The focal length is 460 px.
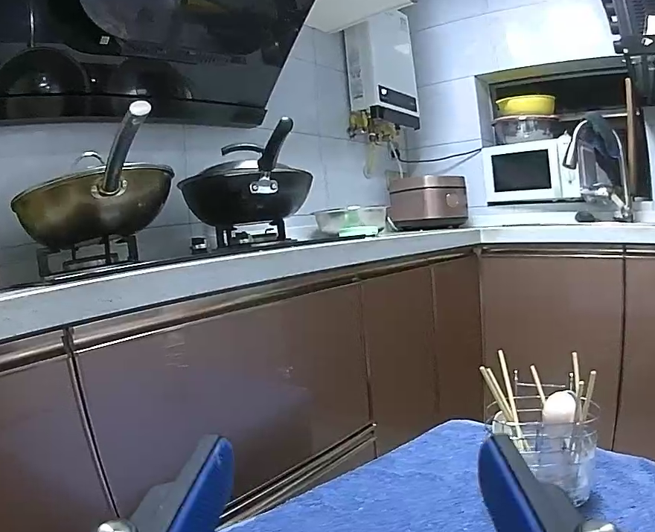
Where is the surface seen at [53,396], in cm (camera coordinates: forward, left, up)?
(45.6, 33.0, -14.4)

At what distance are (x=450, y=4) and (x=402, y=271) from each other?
156.6 cm

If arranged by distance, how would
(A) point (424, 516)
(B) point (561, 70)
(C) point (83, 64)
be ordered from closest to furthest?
(A) point (424, 516) < (C) point (83, 64) < (B) point (561, 70)

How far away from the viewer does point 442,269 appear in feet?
3.837

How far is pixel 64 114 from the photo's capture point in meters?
0.951

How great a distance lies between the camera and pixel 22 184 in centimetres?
91.0

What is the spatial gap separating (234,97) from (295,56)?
1.496 ft

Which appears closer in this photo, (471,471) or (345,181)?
(471,471)

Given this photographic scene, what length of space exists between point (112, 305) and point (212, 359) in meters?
0.179

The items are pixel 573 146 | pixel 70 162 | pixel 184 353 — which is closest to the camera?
pixel 184 353

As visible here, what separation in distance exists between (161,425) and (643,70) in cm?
152.9

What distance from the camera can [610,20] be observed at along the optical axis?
1.077 m

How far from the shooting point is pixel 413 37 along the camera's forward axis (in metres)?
1.991

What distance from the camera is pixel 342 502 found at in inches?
22.27

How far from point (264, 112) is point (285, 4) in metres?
0.363

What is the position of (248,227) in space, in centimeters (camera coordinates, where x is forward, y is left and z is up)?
(111.3, 19.3, 9.7)

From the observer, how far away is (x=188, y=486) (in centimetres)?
9.2

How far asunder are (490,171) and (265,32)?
1.132m

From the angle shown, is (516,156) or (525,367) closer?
(525,367)

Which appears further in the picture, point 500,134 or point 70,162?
point 500,134

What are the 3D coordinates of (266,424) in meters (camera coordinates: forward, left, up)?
(0.709, 0.103, -0.256)

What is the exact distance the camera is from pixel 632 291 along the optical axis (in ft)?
3.415

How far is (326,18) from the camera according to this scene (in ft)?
5.129
